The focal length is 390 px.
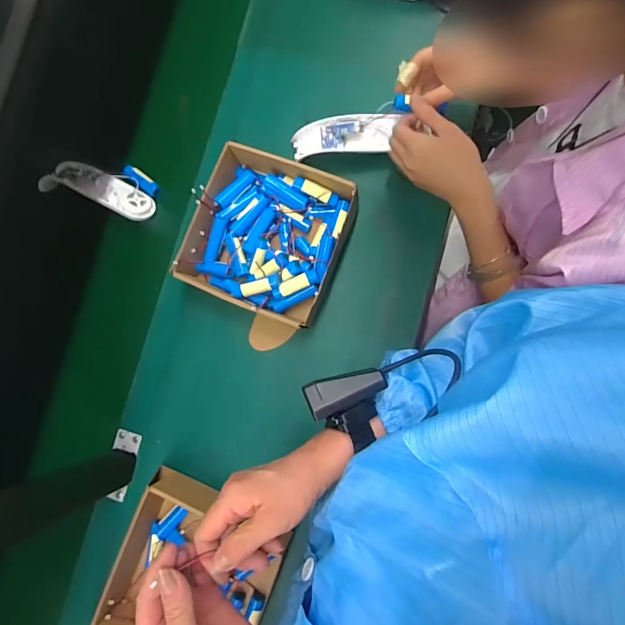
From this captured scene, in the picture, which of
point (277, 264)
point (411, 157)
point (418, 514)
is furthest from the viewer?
point (277, 264)

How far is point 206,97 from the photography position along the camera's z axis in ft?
2.10

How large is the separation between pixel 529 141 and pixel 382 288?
0.26m

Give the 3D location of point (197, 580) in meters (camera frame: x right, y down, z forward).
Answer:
(-0.100, 0.233, 0.343)

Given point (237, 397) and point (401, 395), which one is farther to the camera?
point (237, 397)

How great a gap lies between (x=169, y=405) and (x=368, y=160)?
45.5cm

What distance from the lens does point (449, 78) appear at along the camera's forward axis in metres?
0.45

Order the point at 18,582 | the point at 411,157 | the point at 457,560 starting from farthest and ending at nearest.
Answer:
the point at 18,582 → the point at 411,157 → the point at 457,560

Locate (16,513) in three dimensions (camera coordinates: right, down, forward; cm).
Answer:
(-30.6, 20.8, 40.7)

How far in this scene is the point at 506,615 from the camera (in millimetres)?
158

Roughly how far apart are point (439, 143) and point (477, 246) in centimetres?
12.5

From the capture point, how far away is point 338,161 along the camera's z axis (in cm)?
55.6

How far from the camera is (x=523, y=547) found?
0.17 metres

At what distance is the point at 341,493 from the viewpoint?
266 millimetres

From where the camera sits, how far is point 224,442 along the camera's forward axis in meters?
0.56

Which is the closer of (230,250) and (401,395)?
(401,395)

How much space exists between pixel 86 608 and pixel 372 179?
29.25 inches

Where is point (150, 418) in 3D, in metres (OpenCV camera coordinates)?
(-0.240, 0.157, 0.581)

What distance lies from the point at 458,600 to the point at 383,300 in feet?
1.28

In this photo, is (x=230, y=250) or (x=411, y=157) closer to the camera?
(x=411, y=157)

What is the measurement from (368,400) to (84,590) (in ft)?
1.85

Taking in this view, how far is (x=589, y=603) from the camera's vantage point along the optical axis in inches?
5.41

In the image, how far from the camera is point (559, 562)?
0.15 m
